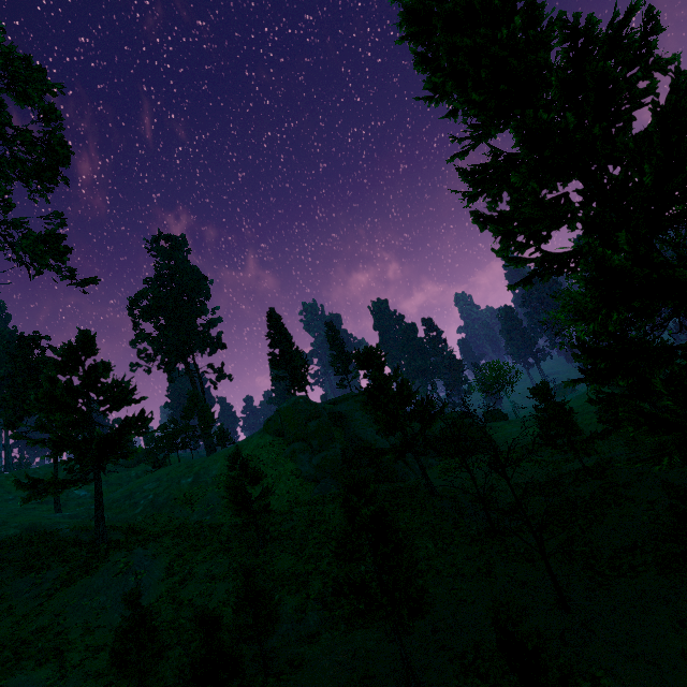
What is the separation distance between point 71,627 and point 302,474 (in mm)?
19107

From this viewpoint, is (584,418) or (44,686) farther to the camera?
(584,418)

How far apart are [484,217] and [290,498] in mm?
28985

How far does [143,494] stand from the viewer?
36062 millimetres

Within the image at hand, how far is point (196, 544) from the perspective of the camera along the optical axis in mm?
22656

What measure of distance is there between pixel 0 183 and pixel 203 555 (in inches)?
1293

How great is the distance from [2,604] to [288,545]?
50.6 ft

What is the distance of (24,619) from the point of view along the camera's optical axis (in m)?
17.1

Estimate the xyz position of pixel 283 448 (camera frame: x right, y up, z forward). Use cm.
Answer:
(-639, -1123, 3684)

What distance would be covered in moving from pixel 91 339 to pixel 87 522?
56.2 feet

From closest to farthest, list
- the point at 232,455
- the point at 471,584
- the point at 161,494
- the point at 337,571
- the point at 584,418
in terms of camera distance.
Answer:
the point at 471,584
the point at 337,571
the point at 232,455
the point at 161,494
the point at 584,418

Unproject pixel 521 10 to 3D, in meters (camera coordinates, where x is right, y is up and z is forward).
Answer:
(5.71, 10.70, 11.03)

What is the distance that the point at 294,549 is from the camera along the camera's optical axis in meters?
20.4

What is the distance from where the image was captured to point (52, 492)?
22938 millimetres

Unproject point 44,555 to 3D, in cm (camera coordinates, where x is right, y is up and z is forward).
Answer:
(-2067, -1466, 2375)

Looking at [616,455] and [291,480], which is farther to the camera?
[291,480]

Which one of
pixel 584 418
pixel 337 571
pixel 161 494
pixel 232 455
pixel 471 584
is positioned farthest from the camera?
pixel 584 418

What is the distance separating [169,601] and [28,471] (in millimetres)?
67113

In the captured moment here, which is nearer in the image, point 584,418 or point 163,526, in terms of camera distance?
point 163,526

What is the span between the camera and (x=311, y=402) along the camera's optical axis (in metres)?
38.2

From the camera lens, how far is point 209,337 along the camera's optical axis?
2271 inches

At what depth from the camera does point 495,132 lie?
457 inches

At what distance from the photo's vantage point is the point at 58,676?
13352 millimetres
